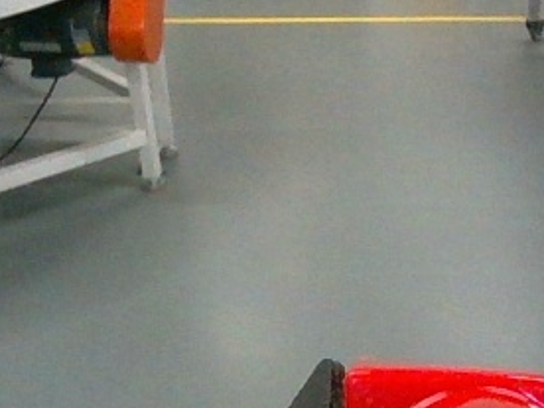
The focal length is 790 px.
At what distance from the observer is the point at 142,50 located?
1921 millimetres

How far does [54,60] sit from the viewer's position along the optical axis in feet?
6.583

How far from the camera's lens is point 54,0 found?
5.802 feet

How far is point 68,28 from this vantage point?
76.00 inches
